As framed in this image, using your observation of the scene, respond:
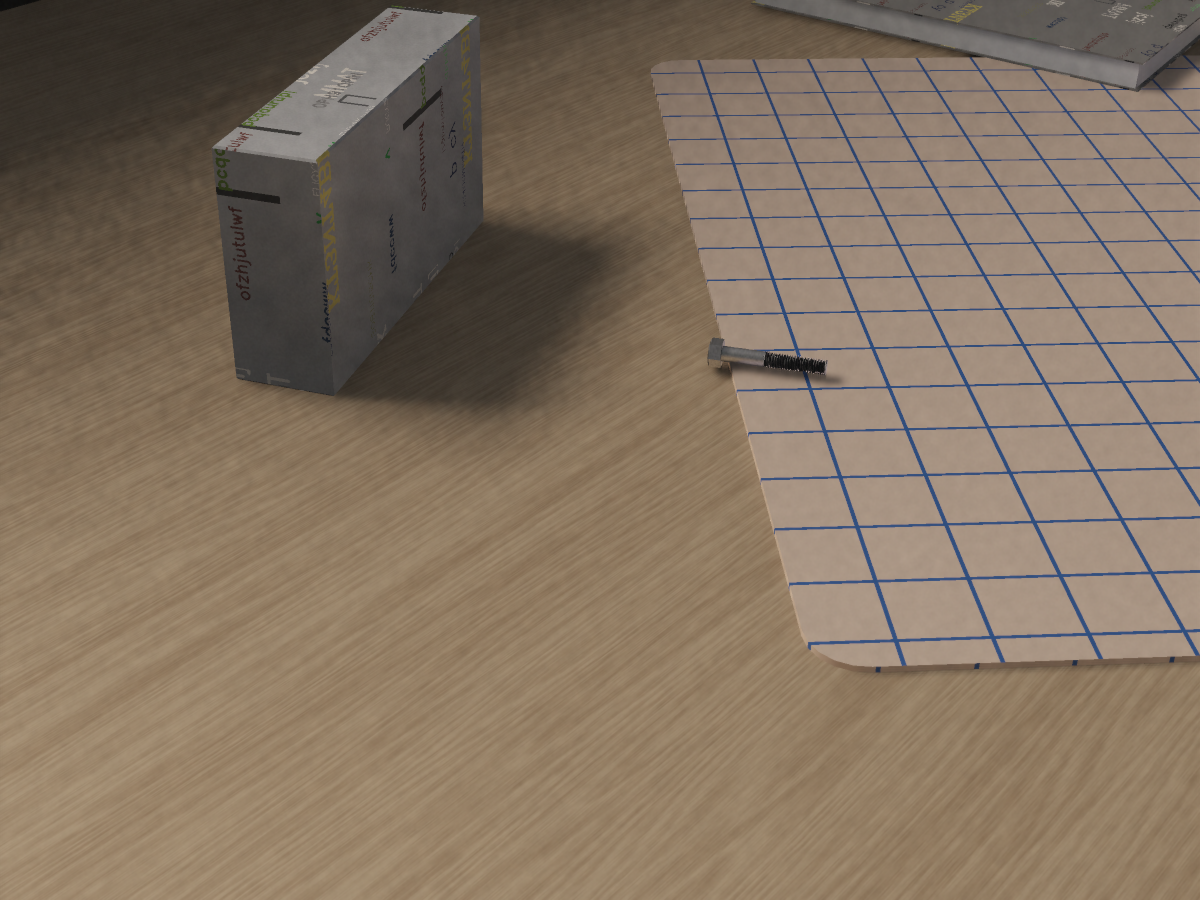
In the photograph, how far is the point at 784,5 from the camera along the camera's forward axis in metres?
0.989

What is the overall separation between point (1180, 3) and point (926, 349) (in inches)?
16.28

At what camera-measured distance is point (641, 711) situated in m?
0.492

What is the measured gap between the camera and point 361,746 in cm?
47.8

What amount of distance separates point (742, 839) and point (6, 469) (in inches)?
11.33

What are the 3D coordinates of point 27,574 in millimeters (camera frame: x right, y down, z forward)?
(-175, 38, 540)

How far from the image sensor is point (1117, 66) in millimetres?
895

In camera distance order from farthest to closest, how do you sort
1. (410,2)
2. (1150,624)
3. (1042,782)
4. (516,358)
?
(410,2) → (516,358) → (1150,624) → (1042,782)

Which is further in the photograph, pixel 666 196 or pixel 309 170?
pixel 666 196

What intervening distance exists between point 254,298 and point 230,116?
0.859 ft

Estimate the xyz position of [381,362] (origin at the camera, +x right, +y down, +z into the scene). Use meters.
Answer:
(-0.081, -0.032, 0.654)

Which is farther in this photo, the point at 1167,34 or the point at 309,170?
the point at 1167,34

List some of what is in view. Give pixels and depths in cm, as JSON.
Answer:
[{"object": "box", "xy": [350, 196], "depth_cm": 61.5}]

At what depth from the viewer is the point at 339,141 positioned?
598 millimetres

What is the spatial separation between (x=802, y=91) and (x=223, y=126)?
28.6 centimetres

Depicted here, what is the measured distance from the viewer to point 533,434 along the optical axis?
2.012 feet

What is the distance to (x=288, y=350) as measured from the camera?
0.627m

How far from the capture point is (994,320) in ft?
2.248
